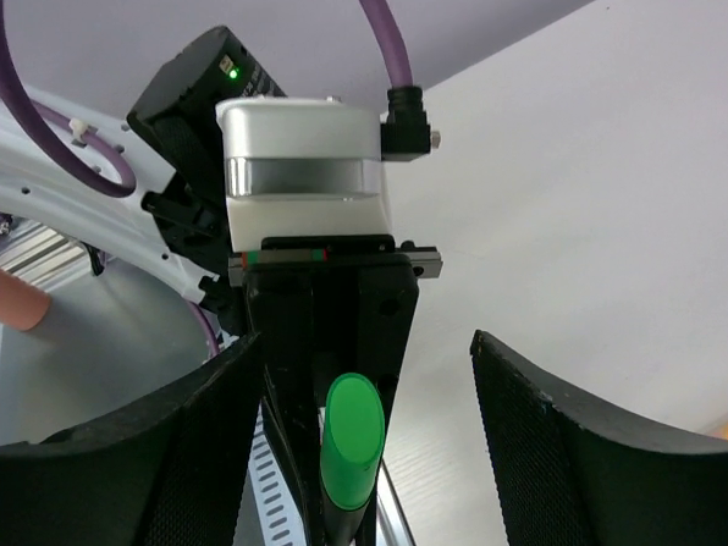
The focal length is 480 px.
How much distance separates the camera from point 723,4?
0.576m

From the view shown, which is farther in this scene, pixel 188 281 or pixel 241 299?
pixel 188 281

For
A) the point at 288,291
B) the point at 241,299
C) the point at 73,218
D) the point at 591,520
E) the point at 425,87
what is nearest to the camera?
the point at 591,520

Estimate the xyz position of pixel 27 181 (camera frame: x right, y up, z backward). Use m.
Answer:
(-0.244, 0.066, -0.348)

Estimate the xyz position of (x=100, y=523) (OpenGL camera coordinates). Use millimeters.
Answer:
(-34, -32, -61)

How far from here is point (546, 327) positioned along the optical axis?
451 mm

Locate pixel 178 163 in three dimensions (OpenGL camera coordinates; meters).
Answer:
(-0.085, 0.050, -0.220)

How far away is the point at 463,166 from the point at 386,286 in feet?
1.484

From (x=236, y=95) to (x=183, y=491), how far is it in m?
0.165

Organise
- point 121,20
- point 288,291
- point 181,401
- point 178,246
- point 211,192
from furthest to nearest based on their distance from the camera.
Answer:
point 121,20
point 178,246
point 211,192
point 288,291
point 181,401

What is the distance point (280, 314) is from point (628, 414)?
0.109 metres

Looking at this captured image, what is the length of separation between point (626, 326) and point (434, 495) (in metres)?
0.229

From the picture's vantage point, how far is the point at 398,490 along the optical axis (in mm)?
424

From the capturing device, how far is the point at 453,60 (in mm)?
720

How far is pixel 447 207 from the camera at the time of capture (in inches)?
22.04

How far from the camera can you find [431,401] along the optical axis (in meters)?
0.453

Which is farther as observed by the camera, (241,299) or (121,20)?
(121,20)

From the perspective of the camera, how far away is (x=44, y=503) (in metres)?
0.052

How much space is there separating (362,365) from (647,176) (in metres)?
0.455

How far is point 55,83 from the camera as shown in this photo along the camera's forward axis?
1.863 ft

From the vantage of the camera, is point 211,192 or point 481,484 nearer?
point 211,192

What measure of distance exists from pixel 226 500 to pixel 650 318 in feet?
1.403

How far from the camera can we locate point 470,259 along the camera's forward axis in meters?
0.515
